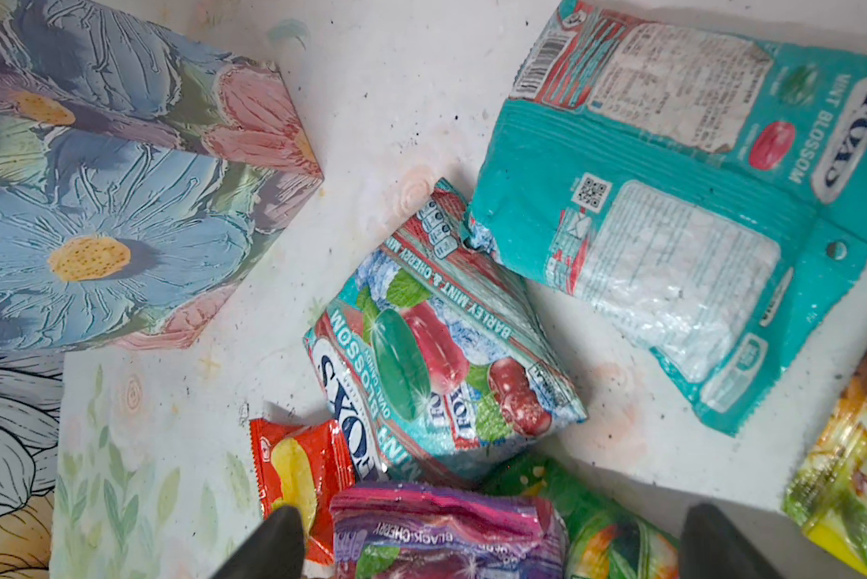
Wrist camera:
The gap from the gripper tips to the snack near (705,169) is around 14 cm.
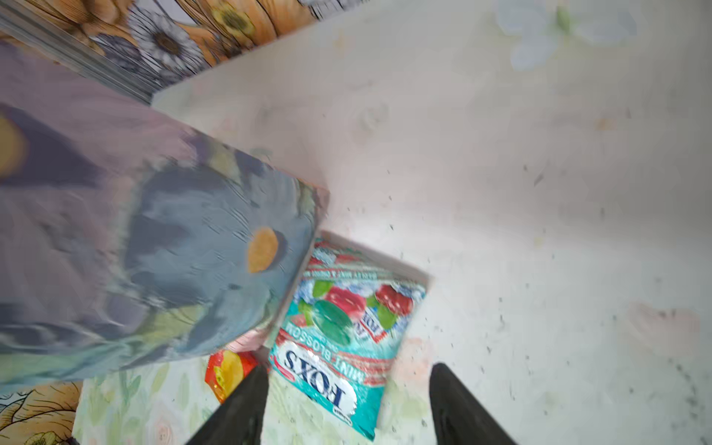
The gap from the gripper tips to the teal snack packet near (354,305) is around 14 cm.
